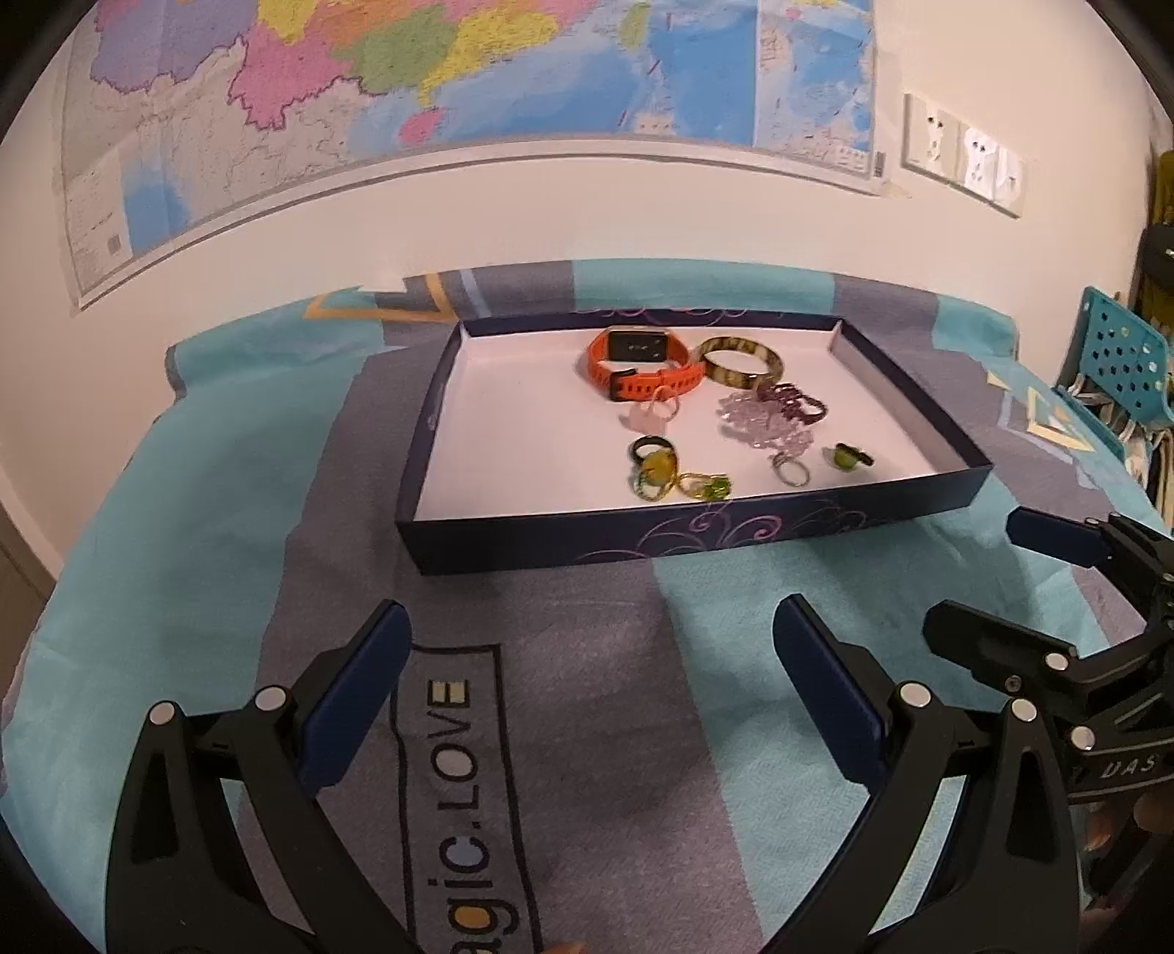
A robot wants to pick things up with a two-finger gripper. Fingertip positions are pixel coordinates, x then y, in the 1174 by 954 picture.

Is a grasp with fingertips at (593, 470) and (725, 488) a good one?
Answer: Yes

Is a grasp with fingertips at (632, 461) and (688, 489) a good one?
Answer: Yes

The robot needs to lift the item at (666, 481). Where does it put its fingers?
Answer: [[612, 443], [714, 510]]

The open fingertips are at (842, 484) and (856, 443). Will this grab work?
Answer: Yes

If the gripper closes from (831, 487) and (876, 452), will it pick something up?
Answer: Yes

